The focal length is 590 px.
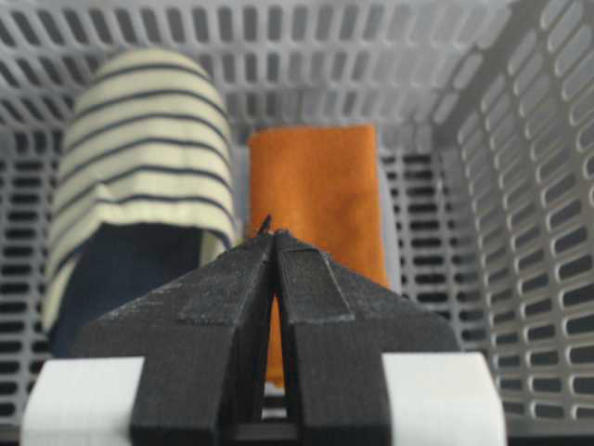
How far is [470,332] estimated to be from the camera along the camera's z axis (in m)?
0.422

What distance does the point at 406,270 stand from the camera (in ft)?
1.409

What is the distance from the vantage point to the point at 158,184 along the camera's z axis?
311mm

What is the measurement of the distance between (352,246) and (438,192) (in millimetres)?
147

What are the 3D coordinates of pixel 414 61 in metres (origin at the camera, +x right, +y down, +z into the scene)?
(0.086, -0.105, 0.395)

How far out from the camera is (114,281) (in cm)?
32.3

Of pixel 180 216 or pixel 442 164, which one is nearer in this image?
pixel 180 216

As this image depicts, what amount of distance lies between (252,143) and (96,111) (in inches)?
3.70

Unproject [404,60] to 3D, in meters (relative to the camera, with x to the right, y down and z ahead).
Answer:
(0.078, -0.105, 0.392)

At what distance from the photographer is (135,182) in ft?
1.012

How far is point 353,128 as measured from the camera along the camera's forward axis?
0.354m

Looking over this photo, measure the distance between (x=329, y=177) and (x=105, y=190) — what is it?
0.415 ft

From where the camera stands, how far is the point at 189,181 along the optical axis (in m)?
0.320

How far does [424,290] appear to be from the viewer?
0.424 m

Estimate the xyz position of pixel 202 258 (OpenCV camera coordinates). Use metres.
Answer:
(-0.047, 0.022, 0.330)

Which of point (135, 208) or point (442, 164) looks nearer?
point (135, 208)

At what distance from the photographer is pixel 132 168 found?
315 millimetres

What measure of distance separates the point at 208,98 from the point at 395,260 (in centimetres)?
15.3

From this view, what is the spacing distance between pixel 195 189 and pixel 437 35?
18.5 centimetres

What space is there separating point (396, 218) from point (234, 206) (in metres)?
0.135

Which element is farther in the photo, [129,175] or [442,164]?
[442,164]
